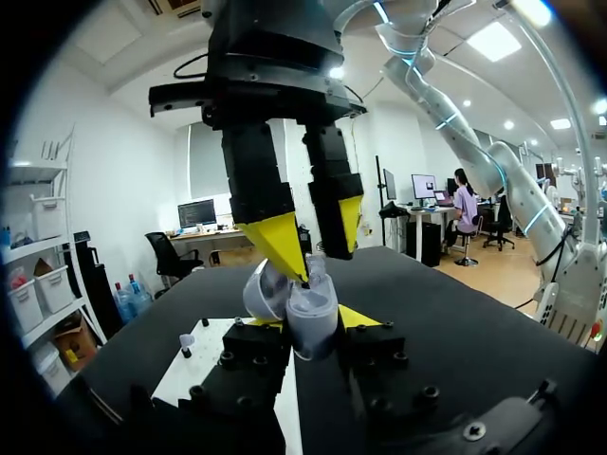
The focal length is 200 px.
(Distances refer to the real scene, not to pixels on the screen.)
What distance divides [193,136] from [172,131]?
1.415 ft

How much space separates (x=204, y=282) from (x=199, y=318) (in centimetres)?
20.9

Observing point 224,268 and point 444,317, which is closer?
point 444,317

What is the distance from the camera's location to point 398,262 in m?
0.50

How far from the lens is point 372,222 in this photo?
3.01 meters

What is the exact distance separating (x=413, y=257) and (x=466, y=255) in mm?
752

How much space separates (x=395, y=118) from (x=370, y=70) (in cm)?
116.8

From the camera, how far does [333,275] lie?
466mm

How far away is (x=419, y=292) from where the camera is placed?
31.3cm

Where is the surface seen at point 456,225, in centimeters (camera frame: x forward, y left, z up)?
(200.6, -177.6, 7.7)

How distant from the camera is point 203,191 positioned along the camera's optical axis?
275.6 cm

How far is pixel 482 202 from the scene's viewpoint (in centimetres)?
244.8

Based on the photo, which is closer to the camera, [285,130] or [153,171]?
[153,171]

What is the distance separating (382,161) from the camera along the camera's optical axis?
9.228 ft

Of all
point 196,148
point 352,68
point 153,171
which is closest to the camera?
point 352,68

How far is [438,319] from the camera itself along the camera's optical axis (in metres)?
0.22

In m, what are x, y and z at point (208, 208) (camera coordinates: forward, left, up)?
(2.535, 1.475, 0.328)

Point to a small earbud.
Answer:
(313,270)

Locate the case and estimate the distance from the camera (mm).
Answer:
(312,327), 78 mm
